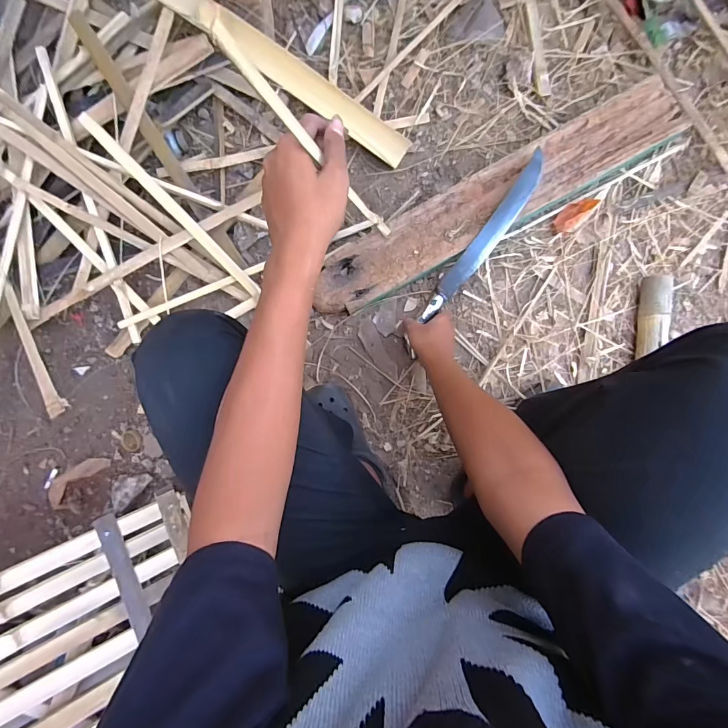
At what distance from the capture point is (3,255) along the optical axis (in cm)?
69.5

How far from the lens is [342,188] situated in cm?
33.6

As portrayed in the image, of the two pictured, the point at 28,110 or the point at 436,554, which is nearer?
the point at 436,554

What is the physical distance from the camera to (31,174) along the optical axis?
68.2 cm

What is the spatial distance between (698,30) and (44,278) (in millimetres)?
1259

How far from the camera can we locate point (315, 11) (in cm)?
73.5

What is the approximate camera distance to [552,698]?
23.9cm

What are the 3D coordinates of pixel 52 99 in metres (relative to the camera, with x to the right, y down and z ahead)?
(-0.538, -0.457, 0.667)

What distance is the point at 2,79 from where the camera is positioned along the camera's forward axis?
2.249 ft

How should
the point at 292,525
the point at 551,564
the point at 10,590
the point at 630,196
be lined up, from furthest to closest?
the point at 630,196, the point at 10,590, the point at 292,525, the point at 551,564

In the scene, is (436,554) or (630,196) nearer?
(436,554)

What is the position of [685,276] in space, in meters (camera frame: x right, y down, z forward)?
(0.573, -0.157, 0.688)

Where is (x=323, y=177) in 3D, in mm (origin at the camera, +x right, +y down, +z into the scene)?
(-35, -159, 330)

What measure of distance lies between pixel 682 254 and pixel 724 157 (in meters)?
0.171

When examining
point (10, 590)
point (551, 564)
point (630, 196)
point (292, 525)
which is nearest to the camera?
point (551, 564)

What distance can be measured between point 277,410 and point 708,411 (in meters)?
0.327

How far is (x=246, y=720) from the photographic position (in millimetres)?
219

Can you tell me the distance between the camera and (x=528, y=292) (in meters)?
0.716

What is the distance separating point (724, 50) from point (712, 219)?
285 millimetres

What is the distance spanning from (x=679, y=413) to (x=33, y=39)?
1.174 metres

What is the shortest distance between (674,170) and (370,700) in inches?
35.61

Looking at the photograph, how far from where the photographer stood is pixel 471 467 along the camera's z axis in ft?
1.311

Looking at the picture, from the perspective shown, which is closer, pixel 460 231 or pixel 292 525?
pixel 292 525
